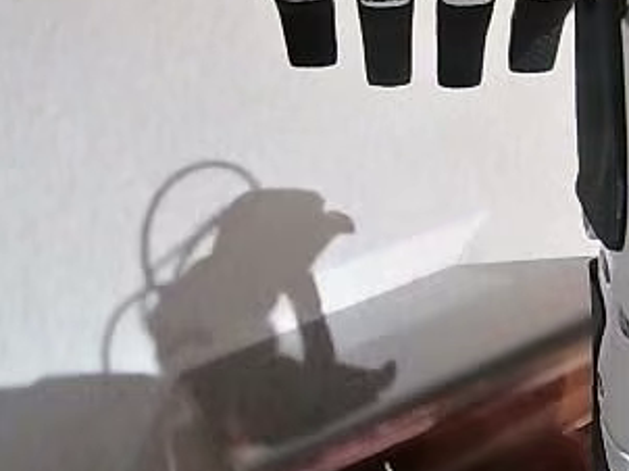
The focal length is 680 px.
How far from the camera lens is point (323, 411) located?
598mm

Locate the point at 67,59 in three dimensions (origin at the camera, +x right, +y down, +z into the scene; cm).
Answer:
(-21.8, -15.9, 63.1)

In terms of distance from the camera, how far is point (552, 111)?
2.278 feet

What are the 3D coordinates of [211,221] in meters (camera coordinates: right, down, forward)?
(-0.088, -0.014, 0.619)

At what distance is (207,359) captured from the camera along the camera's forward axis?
59.4cm

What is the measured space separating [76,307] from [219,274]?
0.11 meters

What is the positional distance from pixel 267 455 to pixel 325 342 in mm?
96

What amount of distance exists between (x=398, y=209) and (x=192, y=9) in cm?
28.0

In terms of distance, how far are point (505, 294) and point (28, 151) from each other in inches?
17.22

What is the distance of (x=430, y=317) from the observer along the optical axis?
0.63 m

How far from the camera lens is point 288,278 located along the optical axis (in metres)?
0.62

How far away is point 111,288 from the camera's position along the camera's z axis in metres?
0.59

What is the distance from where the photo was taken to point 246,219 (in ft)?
2.05

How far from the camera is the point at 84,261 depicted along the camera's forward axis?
59.5 cm

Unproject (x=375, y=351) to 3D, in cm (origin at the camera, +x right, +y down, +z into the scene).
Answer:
(5.5, 10.0, 61.4)

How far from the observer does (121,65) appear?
0.64 m

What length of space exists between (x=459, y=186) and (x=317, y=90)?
17.0cm

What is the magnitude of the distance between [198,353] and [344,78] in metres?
0.29
